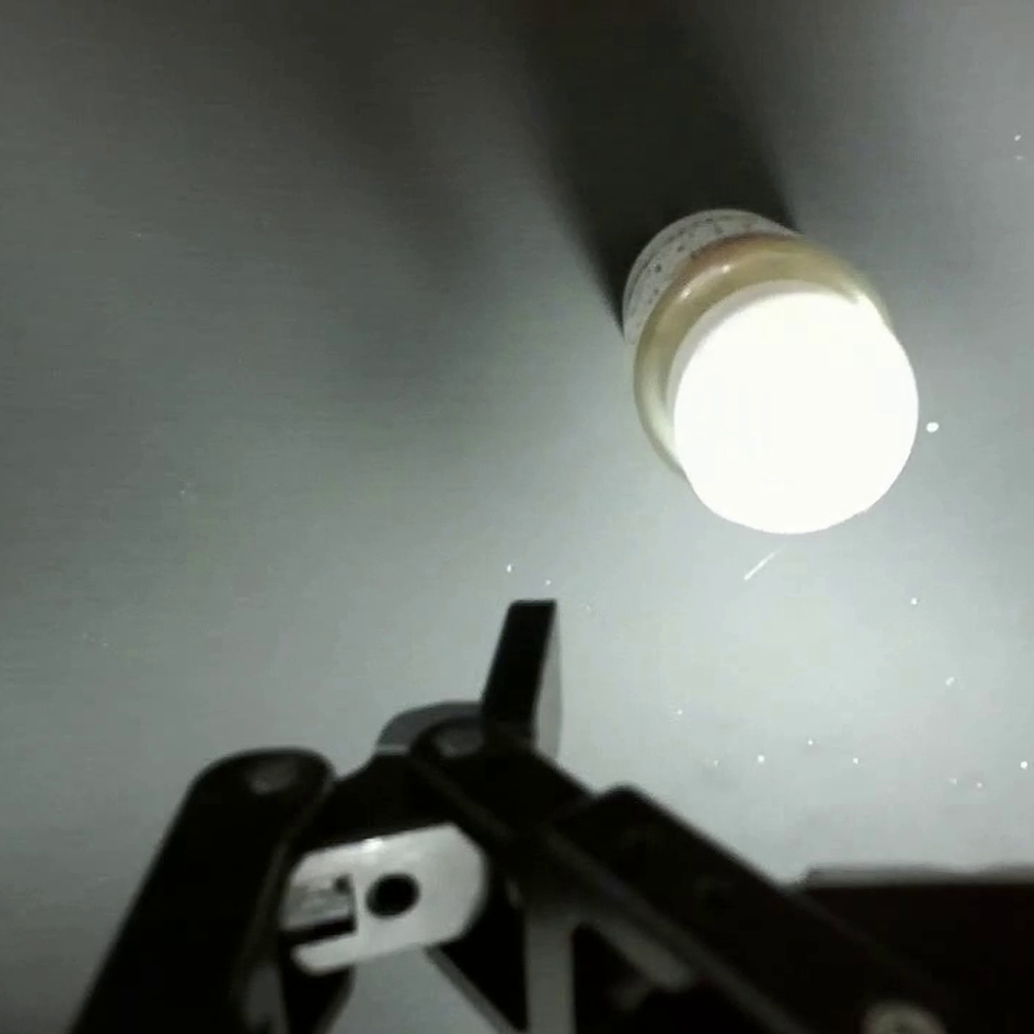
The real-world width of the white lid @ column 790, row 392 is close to 1.6 inches.
